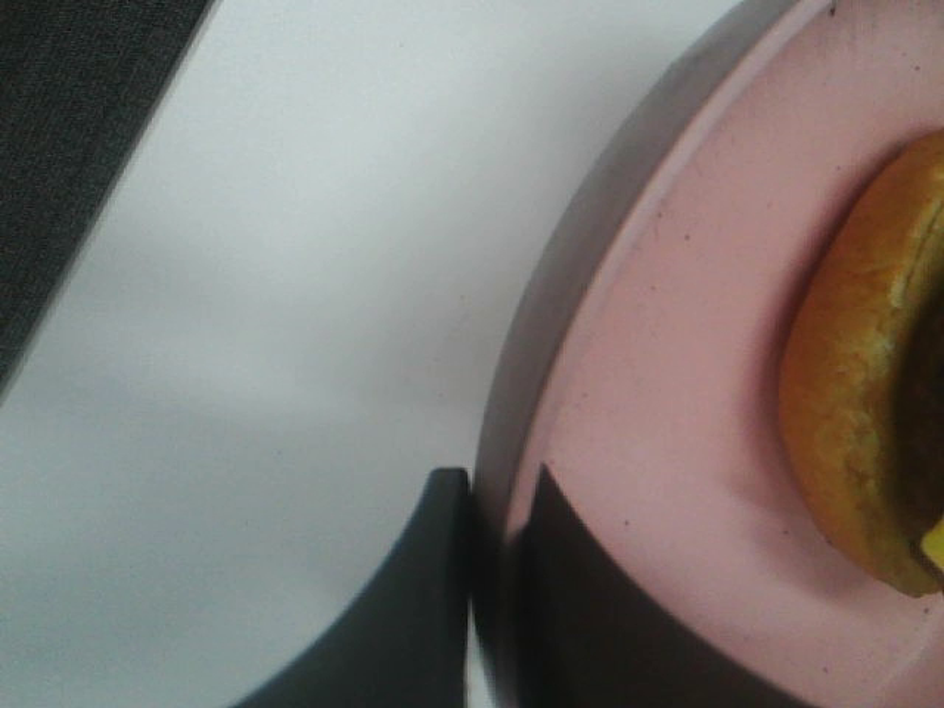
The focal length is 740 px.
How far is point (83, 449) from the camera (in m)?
0.17
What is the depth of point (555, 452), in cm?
11.4
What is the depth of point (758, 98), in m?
0.11
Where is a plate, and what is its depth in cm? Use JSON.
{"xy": [664, 369], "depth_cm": 12.4}
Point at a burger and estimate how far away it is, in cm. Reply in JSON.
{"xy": [863, 400], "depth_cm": 12.7}
